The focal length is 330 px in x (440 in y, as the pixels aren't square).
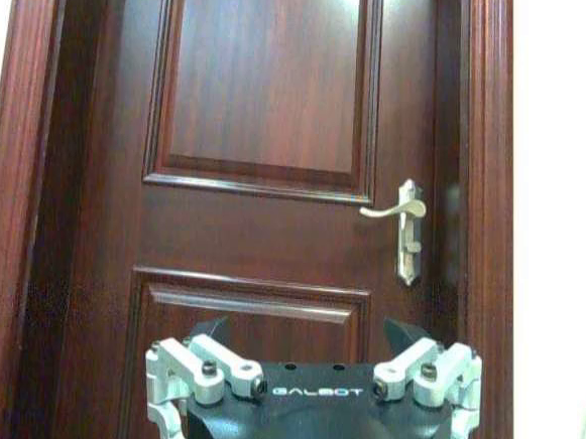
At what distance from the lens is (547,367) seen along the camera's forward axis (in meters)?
0.523

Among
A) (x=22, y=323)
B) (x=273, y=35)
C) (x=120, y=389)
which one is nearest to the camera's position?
(x=22, y=323)

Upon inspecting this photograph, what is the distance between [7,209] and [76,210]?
0.104 m

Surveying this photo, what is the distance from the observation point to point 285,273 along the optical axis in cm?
62.6

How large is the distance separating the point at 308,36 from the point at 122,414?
65.5cm

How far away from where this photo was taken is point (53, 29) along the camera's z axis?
0.555 m

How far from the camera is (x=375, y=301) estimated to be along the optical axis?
2.040 ft

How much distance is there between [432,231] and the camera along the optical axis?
626 mm

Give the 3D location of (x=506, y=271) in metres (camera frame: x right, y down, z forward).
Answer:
(0.329, 0.060, 0.506)

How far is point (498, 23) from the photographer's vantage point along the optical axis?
0.552 metres

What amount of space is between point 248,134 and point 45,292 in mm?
413

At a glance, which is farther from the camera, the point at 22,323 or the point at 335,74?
the point at 335,74

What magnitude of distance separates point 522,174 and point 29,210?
2.670ft

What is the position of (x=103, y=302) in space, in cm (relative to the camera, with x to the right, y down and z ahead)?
(-35.9, 11.8, 61.6)

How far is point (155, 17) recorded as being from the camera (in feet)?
2.207

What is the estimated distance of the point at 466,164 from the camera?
54.2 cm

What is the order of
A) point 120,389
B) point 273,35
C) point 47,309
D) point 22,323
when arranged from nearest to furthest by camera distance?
point 22,323, point 47,309, point 120,389, point 273,35

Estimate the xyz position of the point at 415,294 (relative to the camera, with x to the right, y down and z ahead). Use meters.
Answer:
(0.230, 0.106, 0.622)

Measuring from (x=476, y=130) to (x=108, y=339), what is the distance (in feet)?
2.325

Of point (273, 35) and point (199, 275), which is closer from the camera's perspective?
point (199, 275)

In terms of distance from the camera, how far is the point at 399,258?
2.041ft

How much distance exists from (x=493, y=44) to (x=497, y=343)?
0.367 m
